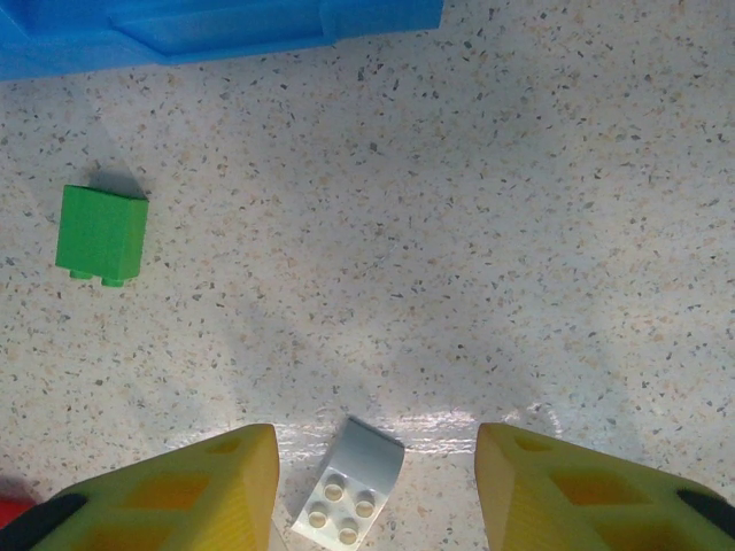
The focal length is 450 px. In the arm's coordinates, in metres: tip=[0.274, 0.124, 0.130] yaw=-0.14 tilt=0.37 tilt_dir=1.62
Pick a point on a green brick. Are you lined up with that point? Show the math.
Green brick: pixel (102, 233)
Going straight down, the gripper lands at: (392, 327)
Error right in the picture: about -0.129 m
Error up in the picture: about 0.046 m
Picture right, in the arm's axes = (cos(yaw), sin(yaw)) = (cos(-0.14), sin(-0.14)) = (0.990, -0.140)
Picture up, in the arm's axes = (-sin(yaw), cos(yaw)) = (0.140, 0.990)
Move = error right * picture right + error up * picture up = -0.129 * (0.990, -0.140) + 0.046 * (0.140, 0.990) = (-0.121, 0.064) m
New position = tip + move = (0.274, 0.124) + (-0.121, 0.064) = (0.153, 0.188) m
Length of the move = sqrt((-0.121)^2 + 0.064^2) = 0.137 m
Lined up (within 0.02 m)? 0.137 >= 0.02, so no
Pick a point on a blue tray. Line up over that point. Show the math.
Blue tray: pixel (230, 29)
Going straight down, the gripper lands at: (392, 327)
Error right in the picture: about -0.055 m
Error up in the picture: about 0.117 m
Picture right, in the arm's axes = (cos(yaw), sin(yaw)) = (cos(-0.14), sin(-0.14)) = (0.990, -0.140)
Picture up, in the arm's axes = (-sin(yaw), cos(yaw)) = (0.140, 0.990)
Move = error right * picture right + error up * picture up = -0.055 * (0.990, -0.140) + 0.117 * (0.140, 0.990) = (-0.038, 0.124) m
New position = tip + move = (0.274, 0.124) + (-0.038, 0.124) = (0.236, 0.248) m
Length of the move = sqrt((-0.038)^2 + 0.124^2) = 0.130 m
Lined up before the move (within 0.02 m)? 0.130 >= 0.02, so no
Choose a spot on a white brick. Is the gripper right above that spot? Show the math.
White brick: pixel (348, 497)
Going straight down, the gripper lands at: (392, 327)
Error right in the picture: about -0.020 m
Error up in the picture: about -0.075 m
Picture right, in the arm's axes = (cos(yaw), sin(yaw)) = (cos(-0.14), sin(-0.14)) = (0.990, -0.140)
Picture up, in the arm's axes = (-sin(yaw), cos(yaw)) = (0.140, 0.990)
Move = error right * picture right + error up * picture up = -0.020 * (0.990, -0.140) + (-0.075) * (0.140, 0.990) = (-0.030, -0.071) m
New position = tip + move = (0.274, 0.124) + (-0.030, -0.071) = (0.244, 0.053) m
Length of the move = sqrt((-0.030)^2 + (-0.071)^2) = 0.077 m
Lined up (within 0.02 m)? 0.077 >= 0.02, so no
